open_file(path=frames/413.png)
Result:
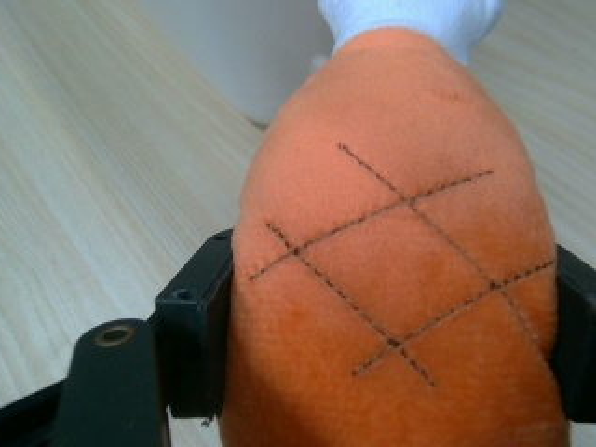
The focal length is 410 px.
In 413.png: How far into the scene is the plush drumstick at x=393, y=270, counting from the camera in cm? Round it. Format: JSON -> {"value_cm": 7}
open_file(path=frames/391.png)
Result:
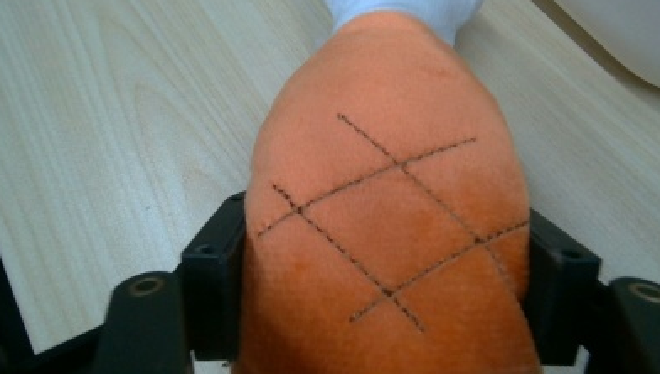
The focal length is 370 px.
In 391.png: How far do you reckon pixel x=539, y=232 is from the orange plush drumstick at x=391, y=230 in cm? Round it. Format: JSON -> {"value_cm": 3}
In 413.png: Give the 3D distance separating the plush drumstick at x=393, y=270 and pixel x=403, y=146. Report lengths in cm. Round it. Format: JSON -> {"value_cm": 2}
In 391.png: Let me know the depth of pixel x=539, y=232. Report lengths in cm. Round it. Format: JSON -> {"value_cm": 7}
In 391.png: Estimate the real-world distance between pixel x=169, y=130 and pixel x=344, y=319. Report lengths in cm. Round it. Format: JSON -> {"value_cm": 10}
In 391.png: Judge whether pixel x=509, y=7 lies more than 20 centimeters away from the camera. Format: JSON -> {"value": false}
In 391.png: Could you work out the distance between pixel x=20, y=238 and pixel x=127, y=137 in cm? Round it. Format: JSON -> {"value_cm": 5}
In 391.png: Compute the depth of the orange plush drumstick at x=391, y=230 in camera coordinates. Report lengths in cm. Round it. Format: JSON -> {"value_cm": 7}
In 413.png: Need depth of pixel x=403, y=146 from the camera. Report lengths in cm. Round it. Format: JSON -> {"value_cm": 7}
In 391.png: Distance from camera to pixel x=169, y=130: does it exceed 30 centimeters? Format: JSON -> {"value": false}
